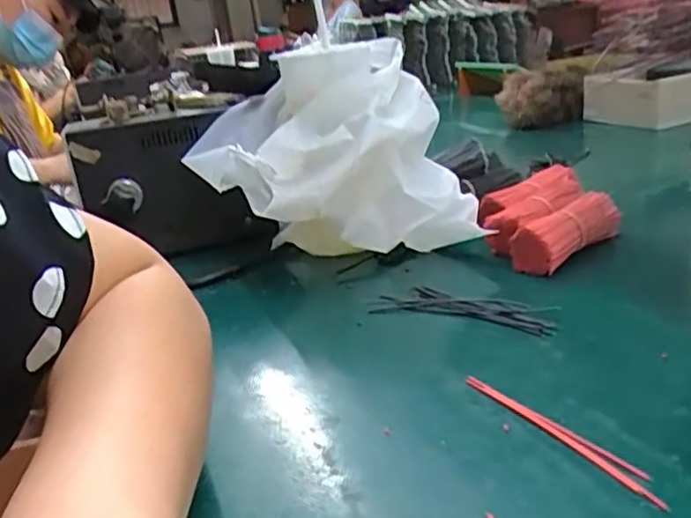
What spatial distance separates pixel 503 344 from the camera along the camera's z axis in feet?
1.343

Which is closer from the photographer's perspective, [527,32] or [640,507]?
[640,507]

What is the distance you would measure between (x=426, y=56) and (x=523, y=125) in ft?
1.522

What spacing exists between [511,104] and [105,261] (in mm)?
849

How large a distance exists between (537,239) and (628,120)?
1.953 feet

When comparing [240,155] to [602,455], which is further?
[240,155]

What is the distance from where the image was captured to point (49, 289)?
0.249 meters

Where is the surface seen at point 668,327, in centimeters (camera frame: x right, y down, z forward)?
(20.0, 4.2, 40.2)

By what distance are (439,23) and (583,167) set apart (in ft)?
2.227

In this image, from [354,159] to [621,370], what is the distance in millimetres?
238

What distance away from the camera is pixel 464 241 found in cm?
54.8

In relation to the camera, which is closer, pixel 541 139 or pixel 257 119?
pixel 257 119

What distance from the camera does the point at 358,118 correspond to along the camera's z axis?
1.649 ft

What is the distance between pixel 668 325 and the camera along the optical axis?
1.322ft

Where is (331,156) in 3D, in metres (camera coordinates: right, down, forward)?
(-0.011, -0.079, 0.502)

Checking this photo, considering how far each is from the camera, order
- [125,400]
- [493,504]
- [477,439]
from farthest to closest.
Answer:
[477,439] → [493,504] → [125,400]

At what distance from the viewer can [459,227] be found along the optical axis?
20.88 inches

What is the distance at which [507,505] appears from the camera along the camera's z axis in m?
0.277

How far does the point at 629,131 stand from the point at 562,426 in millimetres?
730

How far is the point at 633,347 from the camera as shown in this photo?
37.9 cm

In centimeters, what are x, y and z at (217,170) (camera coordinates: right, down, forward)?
(-11.0, -7.6, 55.8)

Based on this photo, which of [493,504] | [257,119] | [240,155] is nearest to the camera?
[493,504]

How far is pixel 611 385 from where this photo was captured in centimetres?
34.8
